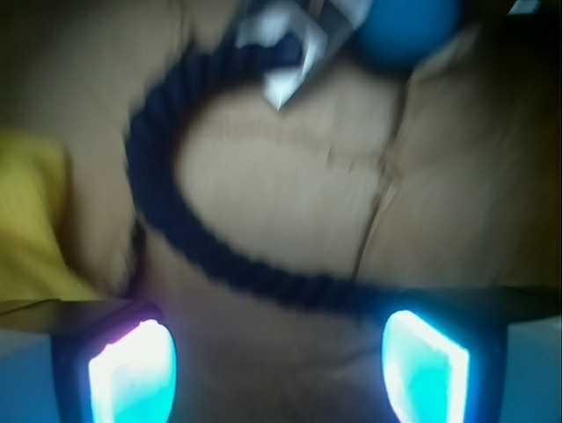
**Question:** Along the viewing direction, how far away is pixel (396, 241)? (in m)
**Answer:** 0.138m

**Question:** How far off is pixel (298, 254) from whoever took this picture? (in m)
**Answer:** 0.143m

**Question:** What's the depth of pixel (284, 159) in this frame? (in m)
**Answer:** 0.142m

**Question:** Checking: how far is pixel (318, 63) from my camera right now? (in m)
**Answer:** 0.130m

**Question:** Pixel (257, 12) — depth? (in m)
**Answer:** 0.128m

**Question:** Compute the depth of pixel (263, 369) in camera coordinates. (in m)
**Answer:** 0.138m

